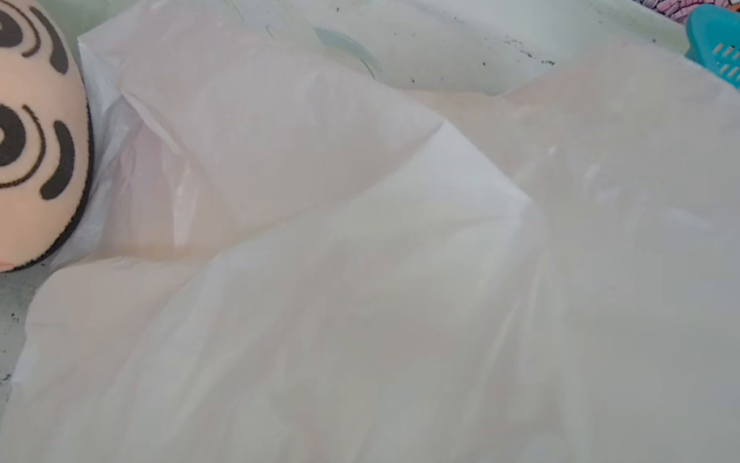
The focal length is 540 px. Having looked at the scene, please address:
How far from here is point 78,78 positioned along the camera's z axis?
0.238m

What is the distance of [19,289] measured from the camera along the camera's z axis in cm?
25.0

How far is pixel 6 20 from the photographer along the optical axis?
214 millimetres

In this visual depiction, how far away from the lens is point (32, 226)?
211 mm

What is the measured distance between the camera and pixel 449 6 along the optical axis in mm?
457

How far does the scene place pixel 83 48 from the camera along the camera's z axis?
25.0cm

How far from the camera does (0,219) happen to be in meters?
0.203

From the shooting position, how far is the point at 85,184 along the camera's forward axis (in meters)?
0.234

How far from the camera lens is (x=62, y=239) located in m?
0.237
